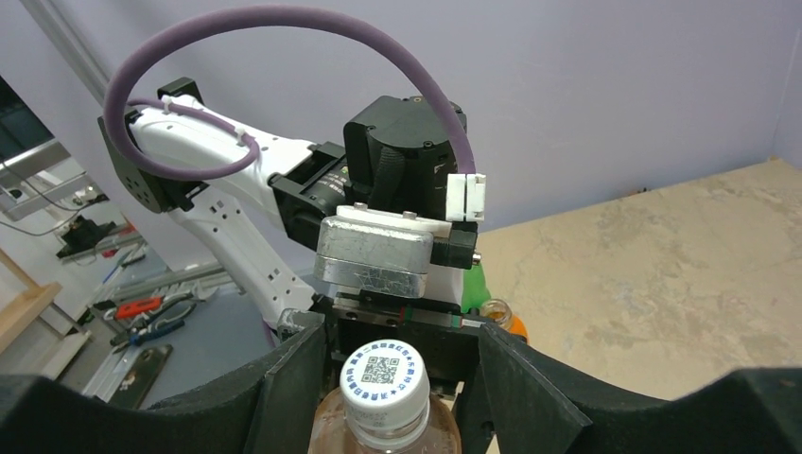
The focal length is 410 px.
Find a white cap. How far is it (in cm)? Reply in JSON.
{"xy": [382, 375], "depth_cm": 13.1}
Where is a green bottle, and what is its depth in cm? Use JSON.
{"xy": [475, 286], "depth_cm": 56.1}
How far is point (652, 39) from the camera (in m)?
0.616
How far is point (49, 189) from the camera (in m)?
1.059
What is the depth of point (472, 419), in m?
0.193
